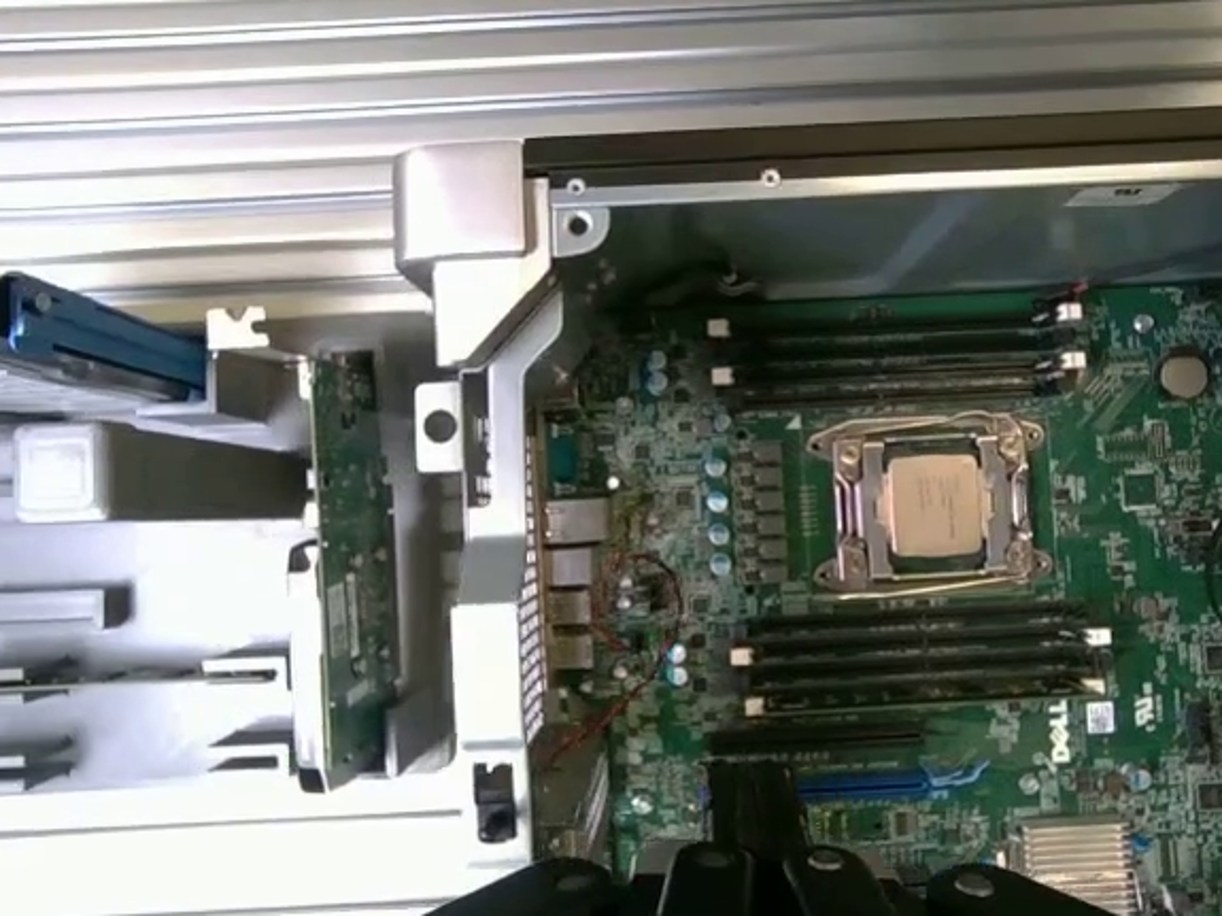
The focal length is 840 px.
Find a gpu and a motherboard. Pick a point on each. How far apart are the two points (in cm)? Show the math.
Gpu: pixel (349, 570), depth ≈ 31.5 cm
Motherboard: pixel (1146, 443), depth ≈ 36.0 cm
Offset in the image plane ≈ 33.1 cm
Depth offset = 36.0 - 31.5 = 4.5 cm
Straight-line distance = √(offset in the image plane² + depth offset²) = √(33.1² + 4.5²) = 33.4 cm
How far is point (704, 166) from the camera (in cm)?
21.5
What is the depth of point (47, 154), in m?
0.392
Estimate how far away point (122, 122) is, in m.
0.393
